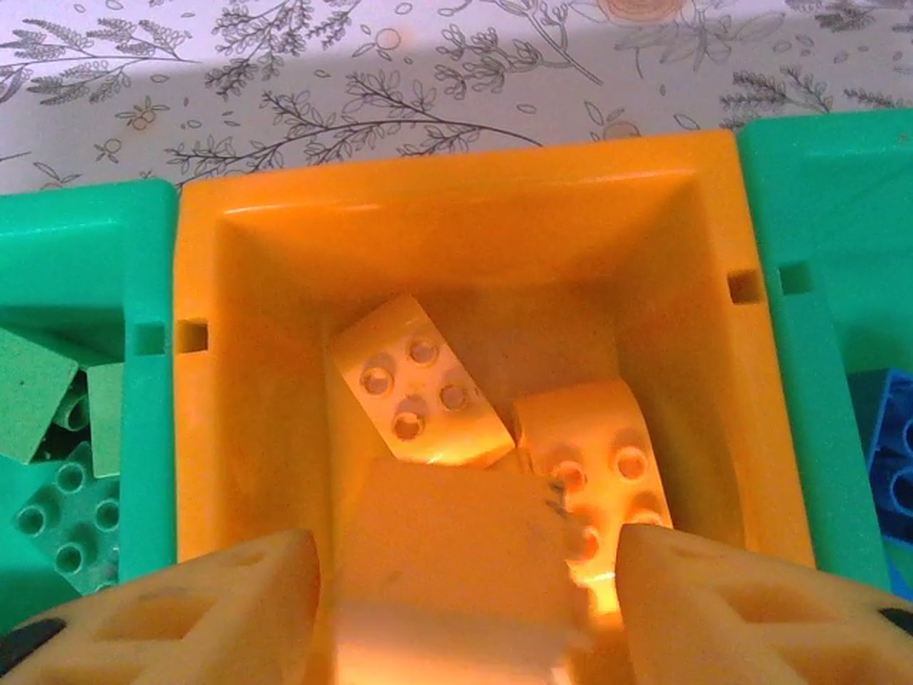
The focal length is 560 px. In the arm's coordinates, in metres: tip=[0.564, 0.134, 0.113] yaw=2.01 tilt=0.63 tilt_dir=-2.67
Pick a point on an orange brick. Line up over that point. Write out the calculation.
Orange brick: pixel (457, 557)
Where the gripper would land: (467, 554)
Offset right in the image ≈ -0.002 m
Offset up in the image ≈ 0.000 m
Image right, in the arm's axes = (cos(yaw), sin(yaw)) = (cos(2.01), sin(2.01)) = (-0.425, 0.905)
Image up, in the arm's axes = (-sin(yaw), cos(yaw)) = (-0.905, -0.425)
Move = offset right · image right + offset up · image up = -0.002 · (-0.425, 0.905) + 0.000 · (-0.905, -0.425) = (0.001, -0.002) m
New position = tip + move = (0.564, 0.134) + (0.001, -0.002) = (0.565, 0.132) m
Distance to move = √(0.001² + (-0.002)²) = 0.002 m
Lined up already (within 0.02 m)? 0.002 < 0.02, so yes
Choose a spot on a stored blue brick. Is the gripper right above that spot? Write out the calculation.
Stored blue brick: pixel (890, 457)
Where the gripper would land: (467, 554)
Offset right in the image ≈ 0.121 m
Offset up in the image ≈ 0.013 m
Image right, in the arm's axes = (cos(yaw), sin(yaw)) = (cos(2.01), sin(2.01)) = (-0.425, 0.905)
Image up, in the arm's axes = (-sin(yaw), cos(yaw)) = (-0.905, -0.425)
Move = offset right · image right + offset up · image up = 0.121 · (-0.425, 0.905) + 0.013 · (-0.905, -0.425) = (-0.063, 0.104) m
New position = tip + move = (0.564, 0.134) + (-0.063, 0.104) = (0.501, 0.238) m
Distance to move = √((-0.063)² + 0.104²) = 0.122 m
Lined up (within 0.02 m)? 0.122 ≥ 0.02, so no
